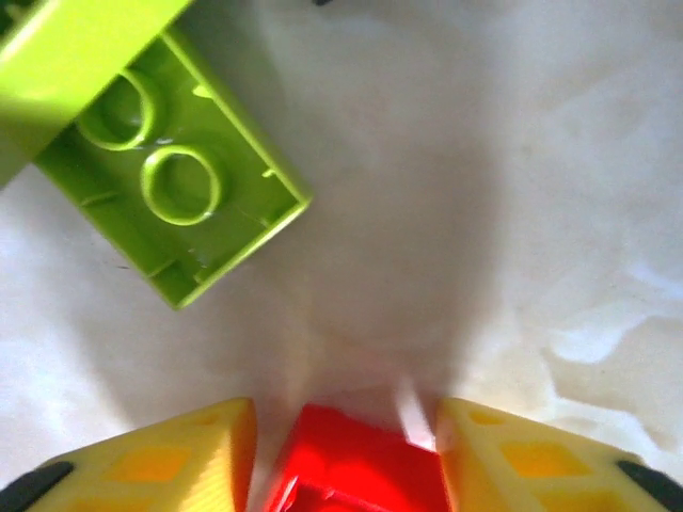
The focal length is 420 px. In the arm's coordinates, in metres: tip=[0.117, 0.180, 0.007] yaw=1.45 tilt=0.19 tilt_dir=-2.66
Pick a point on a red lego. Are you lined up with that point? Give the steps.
Red lego: at (339, 464)
Going straight down, the gripper lands at: (344, 419)
Error right in the image ~ 0.001 m
Error up in the image ~ -0.001 m
Image right, in the arm's axes = (cos(yaw), sin(yaw)) = (cos(1.45), sin(1.45)) = (0.121, 0.993)
Image up, in the arm's axes = (-sin(yaw), cos(yaw)) = (-0.993, 0.121)
Move = error right * image right + error up * image up = 0.001 * (0.121, 0.993) + (-0.001) * (-0.993, 0.121) = (0.001, 0.001) m
Goal = tip + move = (0.117, 0.180) + (0.001, 0.001) = (0.118, 0.181) m
Length of the move = sqrt(0.001**2 + 0.001**2) = 0.001 m
Lined up (within 0.02 m)? 0.001 < 0.02, so yes
